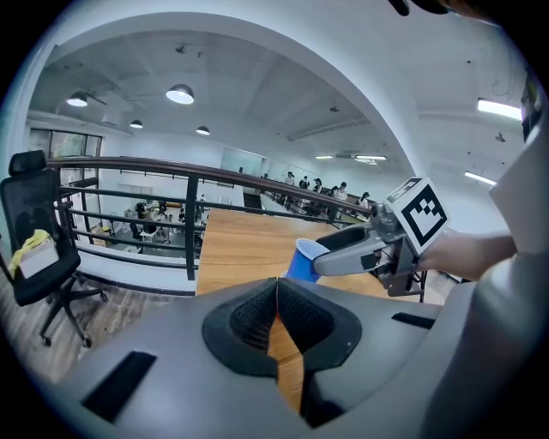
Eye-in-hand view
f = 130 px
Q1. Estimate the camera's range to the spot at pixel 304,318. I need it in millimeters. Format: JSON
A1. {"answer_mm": 75}

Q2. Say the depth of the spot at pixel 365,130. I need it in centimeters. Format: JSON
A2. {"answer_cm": 318.4}

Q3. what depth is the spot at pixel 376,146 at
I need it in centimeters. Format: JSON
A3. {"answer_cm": 371.4}

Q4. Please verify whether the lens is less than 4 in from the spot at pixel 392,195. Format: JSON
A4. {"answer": false}

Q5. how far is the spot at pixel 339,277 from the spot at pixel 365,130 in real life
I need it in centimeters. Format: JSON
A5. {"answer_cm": 487.1}

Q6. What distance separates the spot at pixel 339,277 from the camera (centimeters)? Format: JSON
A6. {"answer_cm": 40.3}

